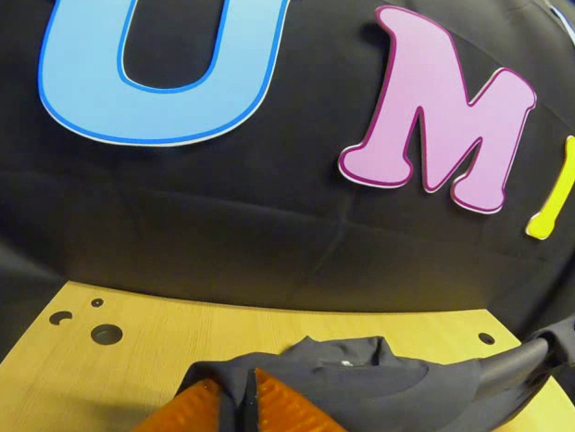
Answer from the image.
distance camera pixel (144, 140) I'd say 307 mm.
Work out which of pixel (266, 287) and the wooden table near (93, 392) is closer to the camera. The wooden table near (93, 392) is the nearer one.
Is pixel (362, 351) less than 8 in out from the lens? No
